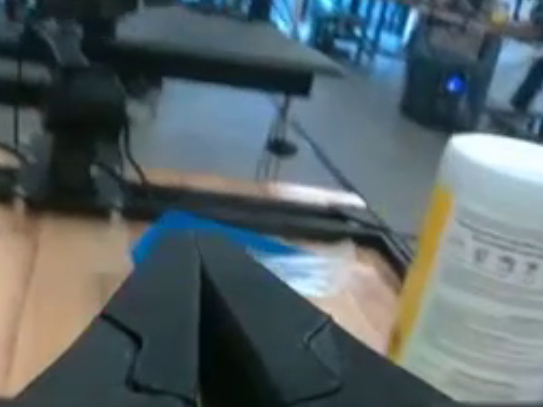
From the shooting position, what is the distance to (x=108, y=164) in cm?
78.2

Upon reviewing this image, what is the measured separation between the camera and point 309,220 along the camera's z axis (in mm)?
857

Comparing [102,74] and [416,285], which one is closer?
[416,285]

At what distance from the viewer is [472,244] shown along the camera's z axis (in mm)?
486

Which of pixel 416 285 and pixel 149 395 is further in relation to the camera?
pixel 416 285

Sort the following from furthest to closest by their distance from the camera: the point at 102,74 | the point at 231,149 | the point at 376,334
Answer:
1. the point at 231,149
2. the point at 102,74
3. the point at 376,334

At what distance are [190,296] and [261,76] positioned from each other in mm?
1070

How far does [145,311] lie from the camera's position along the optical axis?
2.98 inches

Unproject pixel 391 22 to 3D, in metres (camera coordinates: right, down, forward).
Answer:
(0.819, -1.280, 5.048)

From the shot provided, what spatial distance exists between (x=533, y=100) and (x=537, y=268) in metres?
4.657

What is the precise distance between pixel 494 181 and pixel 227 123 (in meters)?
3.962

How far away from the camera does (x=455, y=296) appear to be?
0.500 metres

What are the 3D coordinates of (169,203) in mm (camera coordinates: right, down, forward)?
(-121, 0, 812)

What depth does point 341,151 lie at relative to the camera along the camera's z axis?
4.216m

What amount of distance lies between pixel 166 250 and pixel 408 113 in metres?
5.197

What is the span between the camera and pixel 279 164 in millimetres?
1454

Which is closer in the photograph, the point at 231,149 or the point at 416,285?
the point at 416,285

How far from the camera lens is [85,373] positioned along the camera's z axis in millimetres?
62

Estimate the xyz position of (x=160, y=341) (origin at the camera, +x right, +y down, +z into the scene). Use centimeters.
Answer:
(-1.1, 1.4, 6.9)

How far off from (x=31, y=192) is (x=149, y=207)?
135 millimetres

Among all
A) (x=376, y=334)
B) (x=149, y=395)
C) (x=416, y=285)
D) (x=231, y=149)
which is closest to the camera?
(x=149, y=395)

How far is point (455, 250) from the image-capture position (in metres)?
0.495

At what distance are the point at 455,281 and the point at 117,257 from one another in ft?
1.089
